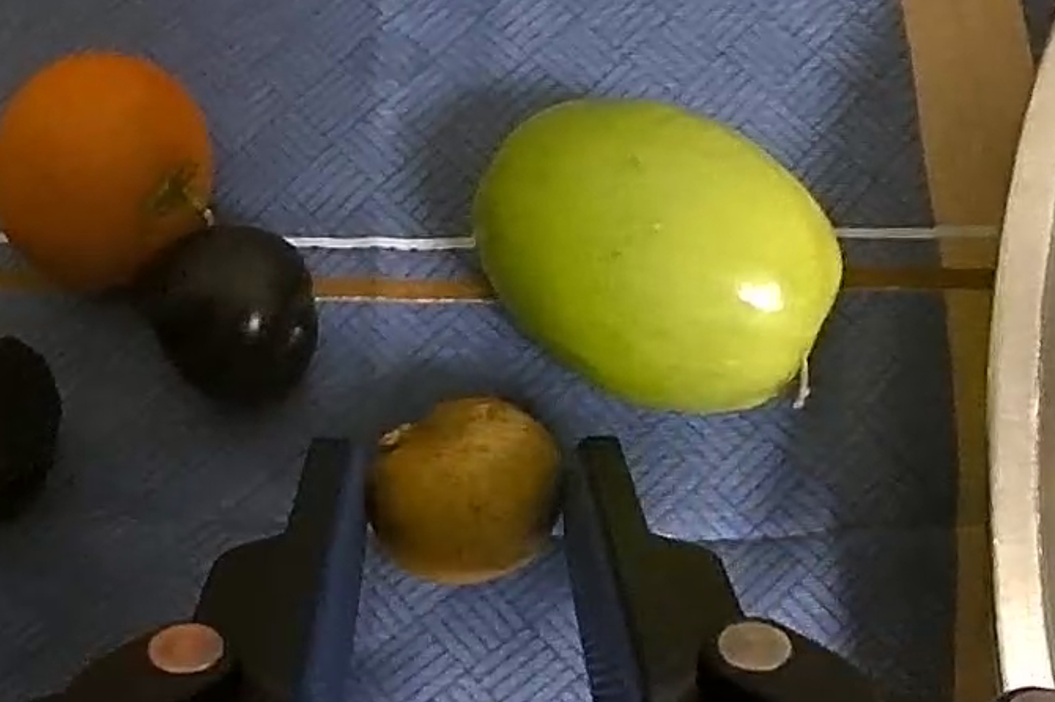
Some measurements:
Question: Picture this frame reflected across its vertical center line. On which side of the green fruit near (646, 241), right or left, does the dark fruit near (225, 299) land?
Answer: Right.

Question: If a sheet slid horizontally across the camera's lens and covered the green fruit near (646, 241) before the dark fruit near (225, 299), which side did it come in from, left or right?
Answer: Right.

